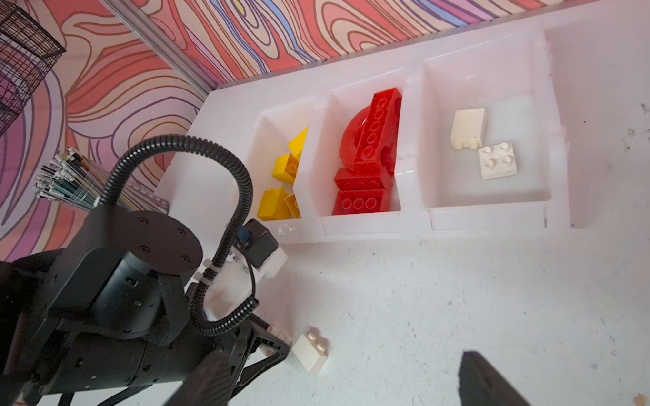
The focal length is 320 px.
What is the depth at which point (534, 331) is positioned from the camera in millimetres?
253

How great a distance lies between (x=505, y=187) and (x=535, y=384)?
0.526 feet

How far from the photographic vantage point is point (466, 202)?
0.325m

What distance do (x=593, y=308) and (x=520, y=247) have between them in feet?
0.212

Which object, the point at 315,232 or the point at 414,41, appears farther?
the point at 414,41

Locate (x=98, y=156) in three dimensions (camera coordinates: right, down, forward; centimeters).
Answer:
(-47.9, -9.4, 70.0)

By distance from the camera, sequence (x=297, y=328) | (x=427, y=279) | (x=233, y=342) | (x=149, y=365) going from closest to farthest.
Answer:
1. (x=149, y=365)
2. (x=233, y=342)
3. (x=427, y=279)
4. (x=297, y=328)

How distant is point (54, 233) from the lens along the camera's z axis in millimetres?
657

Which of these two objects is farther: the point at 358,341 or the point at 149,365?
the point at 358,341

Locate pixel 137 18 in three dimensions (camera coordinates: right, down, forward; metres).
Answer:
(-0.414, -0.386, 0.712)

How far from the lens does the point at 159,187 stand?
0.728m

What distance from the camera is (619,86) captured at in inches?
11.56

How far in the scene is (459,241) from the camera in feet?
1.033

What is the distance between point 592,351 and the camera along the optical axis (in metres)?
0.229

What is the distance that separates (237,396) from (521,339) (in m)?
0.303

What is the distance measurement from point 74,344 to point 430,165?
0.308m

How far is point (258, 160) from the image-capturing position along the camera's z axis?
0.462 m

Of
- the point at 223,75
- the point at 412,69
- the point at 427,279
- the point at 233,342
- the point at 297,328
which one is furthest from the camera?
the point at 223,75

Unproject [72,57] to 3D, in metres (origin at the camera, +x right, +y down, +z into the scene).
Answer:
(-0.502, -0.274, 0.650)

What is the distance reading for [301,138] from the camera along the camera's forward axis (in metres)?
0.473

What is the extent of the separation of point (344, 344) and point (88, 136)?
2.210 ft

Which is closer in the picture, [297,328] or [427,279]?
[427,279]

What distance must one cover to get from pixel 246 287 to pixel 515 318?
0.237 meters
